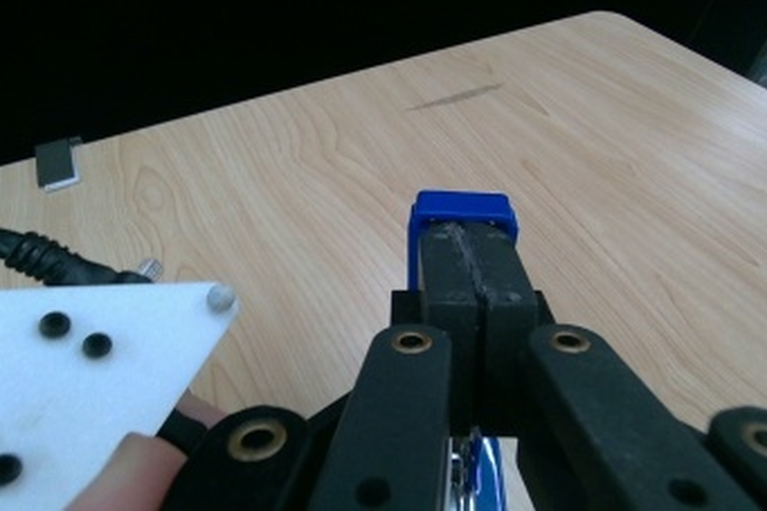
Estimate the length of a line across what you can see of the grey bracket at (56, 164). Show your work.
Real span ≈ 2.4 cm
Edge pixels: (38, 166), (76, 162)
Span in pixels = √((76 - 38)² + (166 - 162)²) = 38 px
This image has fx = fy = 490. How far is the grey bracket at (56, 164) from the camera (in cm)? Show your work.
Depth = focal length × real span / span in pixels = 490 × 2.4 / 38 = 30.9 cm
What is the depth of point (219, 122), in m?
0.357
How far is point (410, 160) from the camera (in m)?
0.333
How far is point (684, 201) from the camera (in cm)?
31.2
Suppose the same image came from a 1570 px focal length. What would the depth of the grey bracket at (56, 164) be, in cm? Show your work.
Depth = focal length × real span / span in pixels = 1570 × 2.4 / 38 = 99.2 cm
